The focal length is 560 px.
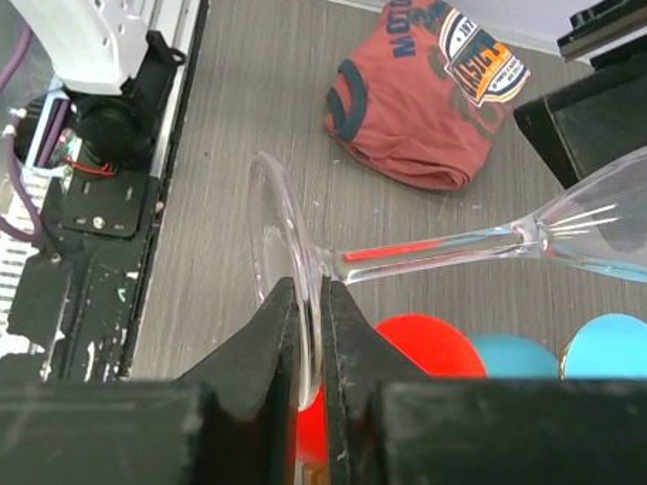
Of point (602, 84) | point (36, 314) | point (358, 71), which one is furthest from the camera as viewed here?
point (358, 71)

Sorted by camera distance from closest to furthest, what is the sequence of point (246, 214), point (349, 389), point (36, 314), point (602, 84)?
point (349, 389) < point (602, 84) < point (36, 314) < point (246, 214)

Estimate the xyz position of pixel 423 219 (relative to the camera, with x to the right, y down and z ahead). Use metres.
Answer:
(0.109, -0.026, 0.610)

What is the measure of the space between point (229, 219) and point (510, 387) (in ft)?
1.77

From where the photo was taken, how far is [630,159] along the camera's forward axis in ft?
0.58

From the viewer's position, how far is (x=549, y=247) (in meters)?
0.17

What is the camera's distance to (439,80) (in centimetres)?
61.8

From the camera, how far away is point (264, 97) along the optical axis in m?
0.62

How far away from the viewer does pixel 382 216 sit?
1.971ft

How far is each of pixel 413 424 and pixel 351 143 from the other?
1.842ft

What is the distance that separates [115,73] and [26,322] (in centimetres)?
24.0

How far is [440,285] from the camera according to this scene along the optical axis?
590mm

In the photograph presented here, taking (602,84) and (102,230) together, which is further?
(102,230)

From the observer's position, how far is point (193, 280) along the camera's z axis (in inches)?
21.07

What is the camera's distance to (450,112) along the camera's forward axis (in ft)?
2.00

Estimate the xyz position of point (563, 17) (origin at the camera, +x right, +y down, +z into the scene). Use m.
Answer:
(0.332, -0.310, 0.756)

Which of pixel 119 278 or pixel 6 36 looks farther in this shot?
pixel 6 36

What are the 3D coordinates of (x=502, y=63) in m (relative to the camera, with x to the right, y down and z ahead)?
(0.220, -0.220, 0.675)

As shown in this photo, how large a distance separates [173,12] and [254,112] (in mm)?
155

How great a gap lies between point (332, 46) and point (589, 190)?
0.54 m

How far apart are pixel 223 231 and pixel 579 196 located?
1.388 feet

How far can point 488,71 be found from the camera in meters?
0.67

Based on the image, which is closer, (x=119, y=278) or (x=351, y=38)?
(x=119, y=278)
